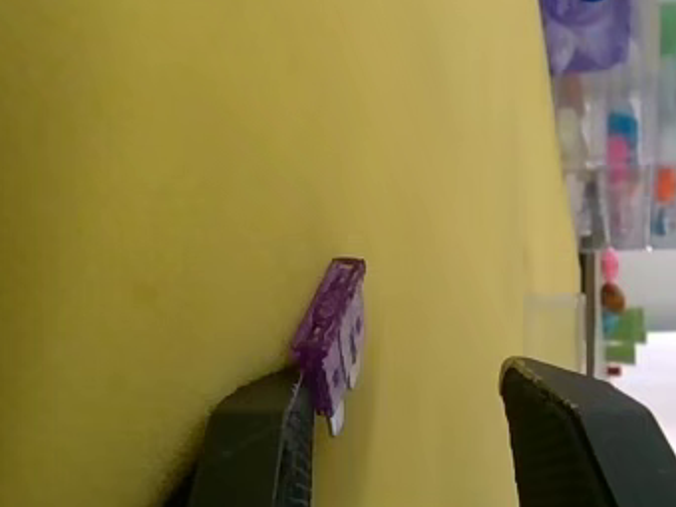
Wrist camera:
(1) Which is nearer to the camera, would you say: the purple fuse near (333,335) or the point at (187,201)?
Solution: The point at (187,201)
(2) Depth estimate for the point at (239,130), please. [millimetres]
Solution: 90 millimetres
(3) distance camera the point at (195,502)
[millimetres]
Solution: 67 millimetres
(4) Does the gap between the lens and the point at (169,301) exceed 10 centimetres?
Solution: No
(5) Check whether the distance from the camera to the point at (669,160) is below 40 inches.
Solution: Yes
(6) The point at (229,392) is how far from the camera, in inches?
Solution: 3.3 inches
